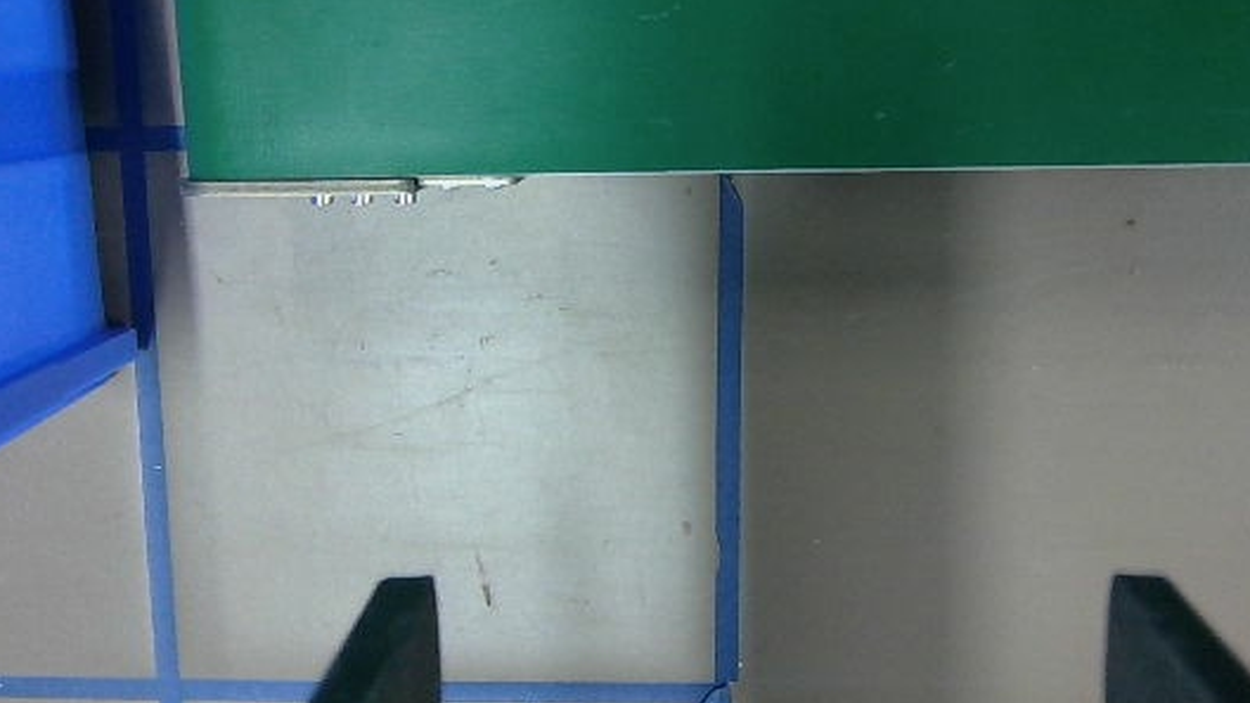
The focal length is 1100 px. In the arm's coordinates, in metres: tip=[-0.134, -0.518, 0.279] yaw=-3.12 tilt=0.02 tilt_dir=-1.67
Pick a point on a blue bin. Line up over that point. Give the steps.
Blue bin: pixel (24, 342)
Where the gripper would land: (732, 278)
Offset right in the image: about -0.252 m
Offset up in the image: about -0.009 m
Image right, in the arm's axes = (cos(yaw), sin(yaw)) = (cos(-3.12), sin(-3.12)) = (-1.000, -0.022)
Image up, in the arm's axes = (-sin(yaw), cos(yaw)) = (0.022, -1.000)
Move = offset right * image right + offset up * image up = -0.252 * (-1.000, -0.022) + (-0.009) * (0.022, -1.000) = (0.252, 0.015) m
New position = tip + move = (-0.134, -0.518) + (0.252, 0.015) = (0.118, -0.503) m
Length of the move = sqrt(0.252^2 + 0.015^2) = 0.252 m
Lined up before moving (within 0.02 m)? 0.252 >= 0.02, so no
